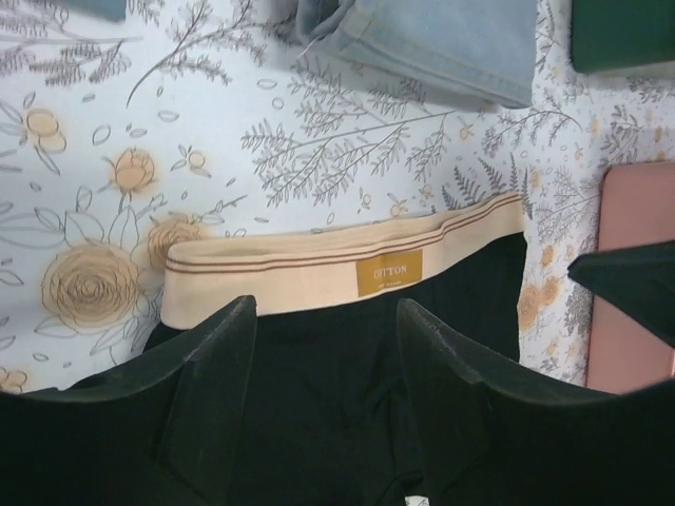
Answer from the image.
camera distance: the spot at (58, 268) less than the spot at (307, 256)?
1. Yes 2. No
1
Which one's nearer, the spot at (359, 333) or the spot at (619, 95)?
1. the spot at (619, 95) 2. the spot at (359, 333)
2
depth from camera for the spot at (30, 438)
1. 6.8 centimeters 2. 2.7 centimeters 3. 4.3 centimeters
3
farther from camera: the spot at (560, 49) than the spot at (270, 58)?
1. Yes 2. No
1
